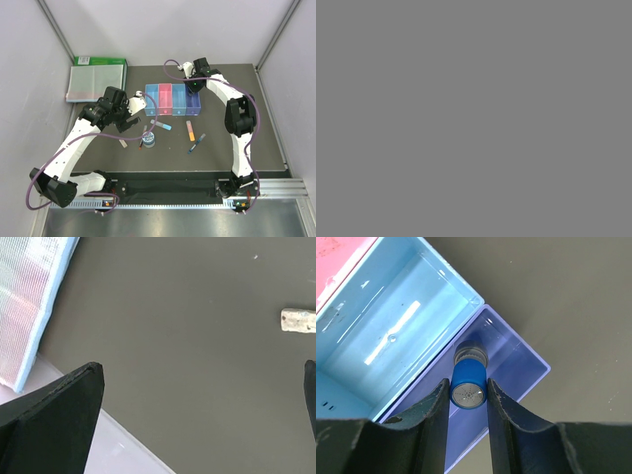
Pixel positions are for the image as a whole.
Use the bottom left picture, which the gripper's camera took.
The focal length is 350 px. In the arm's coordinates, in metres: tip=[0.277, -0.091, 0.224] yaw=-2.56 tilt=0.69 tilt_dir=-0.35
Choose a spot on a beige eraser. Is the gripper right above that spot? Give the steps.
Beige eraser: at (311, 322)
Going straight down, the gripper lands at: (301, 279)
Gap right in the image ≈ 0.014 m
Gap up in the image ≈ -0.037 m
Image right, in the arm's axes = (cos(yaw), sin(yaw)) = (cos(-2.56), sin(-2.56)) = (-0.836, -0.549)
Image up, in the arm's axes = (-sin(yaw), cos(yaw)) = (0.549, -0.836)
Move = gap right * image right + gap up * image up = 0.014 * (-0.836, -0.549) + (-0.037) * (0.549, -0.836) = (-0.032, 0.023) m
New position = tip + move = (0.277, -0.091) + (-0.032, 0.023) = (0.245, -0.068) m
Length of the move = sqrt((-0.032)^2 + 0.023^2) = 0.039 m
Lined up (within 0.02 m)? 0.039 >= 0.02, so no
